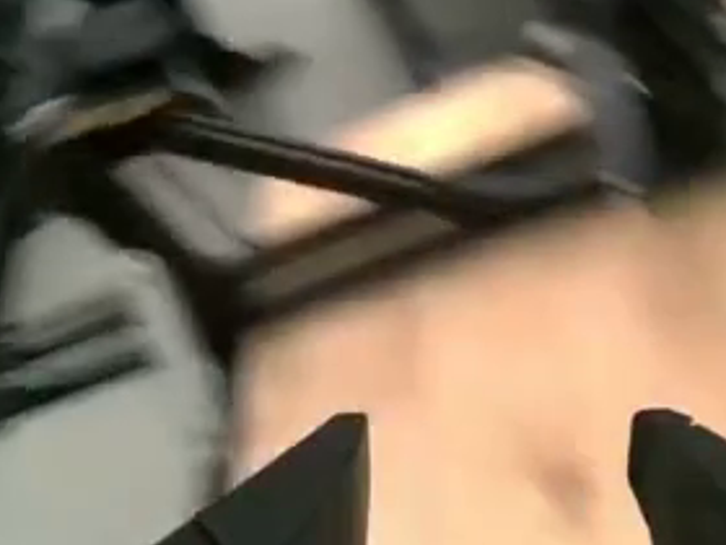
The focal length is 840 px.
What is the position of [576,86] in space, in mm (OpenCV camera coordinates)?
(157, -135, 611)

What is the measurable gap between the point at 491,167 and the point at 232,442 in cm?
26.9

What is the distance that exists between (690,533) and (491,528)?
37.9 centimetres

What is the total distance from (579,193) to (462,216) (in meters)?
0.080

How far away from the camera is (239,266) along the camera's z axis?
26.45 inches

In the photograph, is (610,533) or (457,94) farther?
(457,94)

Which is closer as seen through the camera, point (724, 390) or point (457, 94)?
point (724, 390)

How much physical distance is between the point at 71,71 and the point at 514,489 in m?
0.320

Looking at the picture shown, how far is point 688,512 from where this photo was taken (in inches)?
3.39

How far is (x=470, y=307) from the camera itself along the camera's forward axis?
55.6 cm

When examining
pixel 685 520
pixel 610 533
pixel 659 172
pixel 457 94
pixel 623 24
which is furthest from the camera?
pixel 457 94

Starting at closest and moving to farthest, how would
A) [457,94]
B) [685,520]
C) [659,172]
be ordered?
[685,520], [659,172], [457,94]

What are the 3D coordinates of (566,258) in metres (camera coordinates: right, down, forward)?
(0.134, -0.009, 0.543)

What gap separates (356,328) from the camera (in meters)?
0.600

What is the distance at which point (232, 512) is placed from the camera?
7.6 cm

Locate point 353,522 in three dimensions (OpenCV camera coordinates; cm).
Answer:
(-0.1, 2.7, 9.1)

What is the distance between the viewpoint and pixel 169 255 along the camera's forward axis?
596 millimetres

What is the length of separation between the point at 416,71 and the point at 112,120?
5.857 ft

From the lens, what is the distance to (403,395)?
1.765 feet

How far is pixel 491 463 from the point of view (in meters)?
0.473

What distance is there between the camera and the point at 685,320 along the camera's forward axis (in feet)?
1.536

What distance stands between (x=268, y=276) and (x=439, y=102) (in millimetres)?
214

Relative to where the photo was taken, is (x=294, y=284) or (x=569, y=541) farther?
(x=294, y=284)
